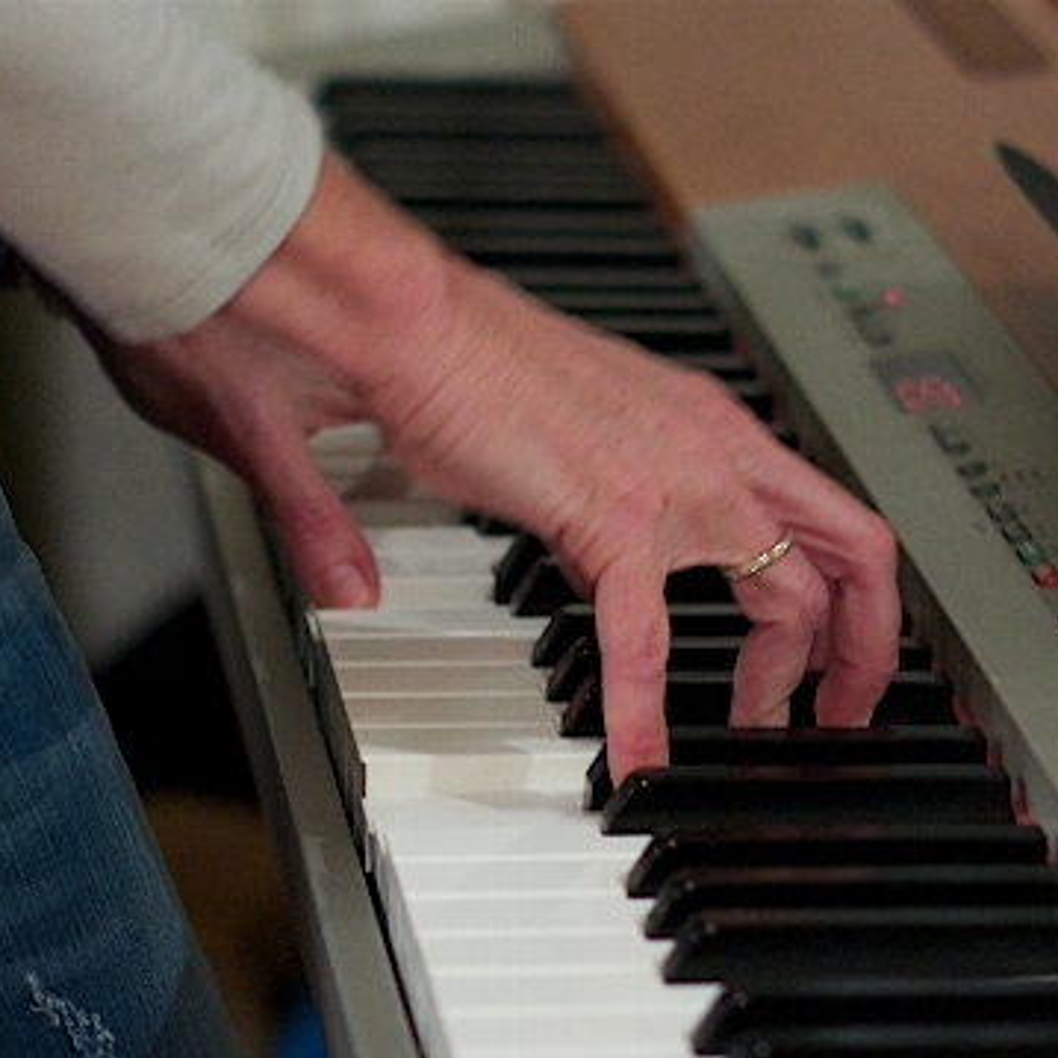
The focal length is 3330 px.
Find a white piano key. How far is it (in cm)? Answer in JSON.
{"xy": [475, 761], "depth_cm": 72.4}
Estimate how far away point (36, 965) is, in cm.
69.7
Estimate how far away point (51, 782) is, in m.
0.696
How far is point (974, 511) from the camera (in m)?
0.784
